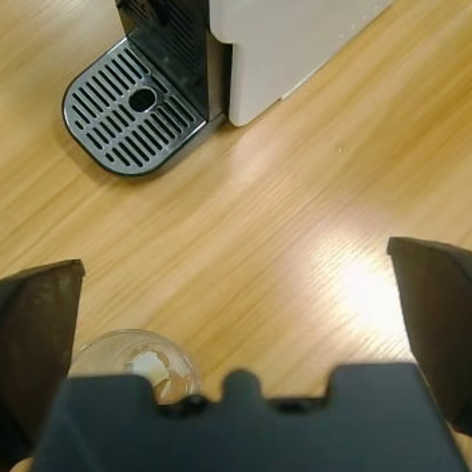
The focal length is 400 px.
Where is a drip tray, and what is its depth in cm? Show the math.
Location: (129, 116)
Opposite edges: (86, 71), (167, 159)
Span in pixels = √((167 − 86)² + (159 − 71)²) = 120 px
Actual span ≈ 8.3 cm
Depth = focal length × actual span / span in pixels = 400 × 8.3 / 120 = 27.7 cm
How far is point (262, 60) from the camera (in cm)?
23.0
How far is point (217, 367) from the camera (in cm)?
28.3
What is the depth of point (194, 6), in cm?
17.8
